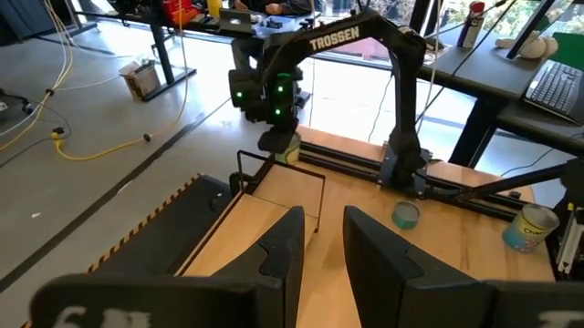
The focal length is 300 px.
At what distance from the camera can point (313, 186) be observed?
0.826m

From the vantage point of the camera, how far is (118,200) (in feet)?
6.274

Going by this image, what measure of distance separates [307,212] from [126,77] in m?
2.787

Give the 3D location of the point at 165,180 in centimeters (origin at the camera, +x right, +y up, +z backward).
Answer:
(-90.4, -9.8, -206.2)

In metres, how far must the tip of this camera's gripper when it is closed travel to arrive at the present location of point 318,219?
0.602

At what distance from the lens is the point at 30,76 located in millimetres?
3187

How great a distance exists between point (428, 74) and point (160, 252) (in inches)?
61.10

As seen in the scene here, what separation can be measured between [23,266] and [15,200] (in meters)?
0.596

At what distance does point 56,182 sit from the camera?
2.022 metres

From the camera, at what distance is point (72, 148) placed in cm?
230.5

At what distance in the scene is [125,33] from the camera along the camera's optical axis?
425.1 centimetres

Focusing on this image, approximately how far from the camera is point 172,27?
2.201 m

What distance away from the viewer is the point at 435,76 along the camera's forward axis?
1.059m

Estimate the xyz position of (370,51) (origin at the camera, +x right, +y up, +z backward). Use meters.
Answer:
(0.845, 1.299, -3.304)

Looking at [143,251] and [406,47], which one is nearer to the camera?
[406,47]

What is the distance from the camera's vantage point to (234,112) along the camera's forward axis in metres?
2.768

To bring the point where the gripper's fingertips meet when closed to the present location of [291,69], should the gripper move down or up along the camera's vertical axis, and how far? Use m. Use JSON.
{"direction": "up", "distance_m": 0.204}

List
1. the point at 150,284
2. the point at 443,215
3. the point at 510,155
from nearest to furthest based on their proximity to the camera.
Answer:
the point at 150,284 < the point at 443,215 < the point at 510,155

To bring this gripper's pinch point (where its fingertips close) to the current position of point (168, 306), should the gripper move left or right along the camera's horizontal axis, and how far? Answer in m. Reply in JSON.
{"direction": "left", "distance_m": 0.026}

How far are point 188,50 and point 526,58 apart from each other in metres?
3.702

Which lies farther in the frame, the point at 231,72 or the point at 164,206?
the point at 164,206

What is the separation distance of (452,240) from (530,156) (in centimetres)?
223.1

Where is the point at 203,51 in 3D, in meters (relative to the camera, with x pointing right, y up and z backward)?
(-1.183, 1.507, -3.831)

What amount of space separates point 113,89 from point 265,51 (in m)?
3.130

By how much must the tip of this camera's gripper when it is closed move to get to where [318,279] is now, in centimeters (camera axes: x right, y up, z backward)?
(3.9, -21.9, -51.3)

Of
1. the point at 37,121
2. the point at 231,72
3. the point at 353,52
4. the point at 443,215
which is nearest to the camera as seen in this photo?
the point at 231,72

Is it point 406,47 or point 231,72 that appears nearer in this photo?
point 406,47
